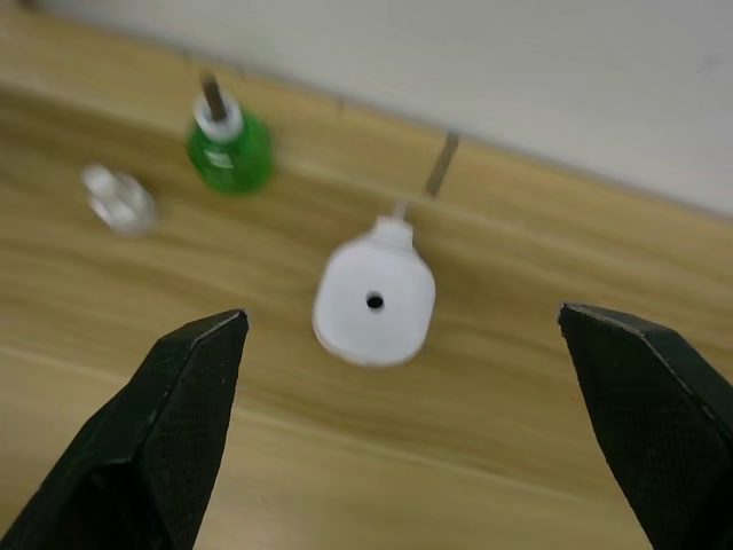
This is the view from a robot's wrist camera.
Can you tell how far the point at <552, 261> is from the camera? around 27.9 cm
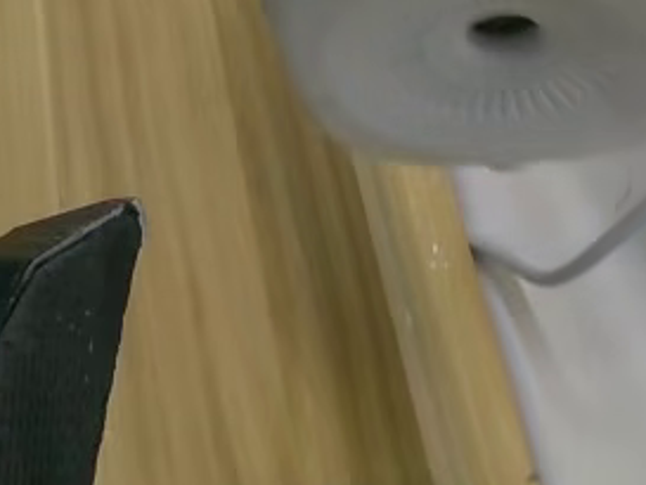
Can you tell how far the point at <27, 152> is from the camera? around 38.7 cm
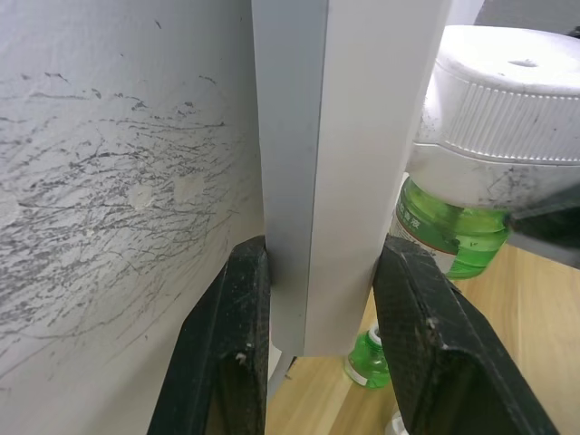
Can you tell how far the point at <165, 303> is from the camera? around 11.6 cm
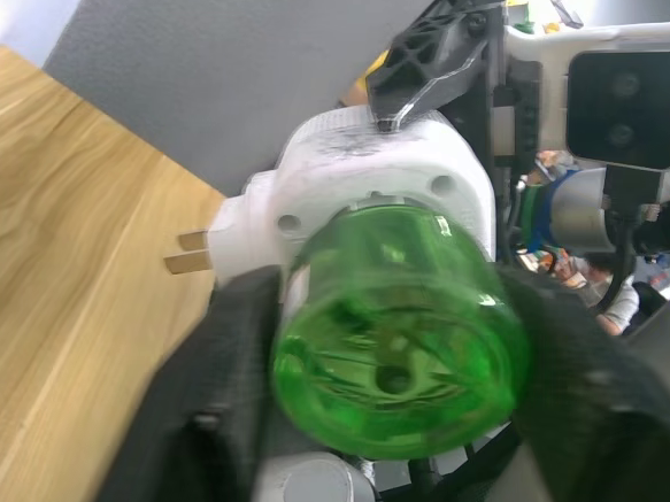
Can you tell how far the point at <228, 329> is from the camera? around 6.9 cm
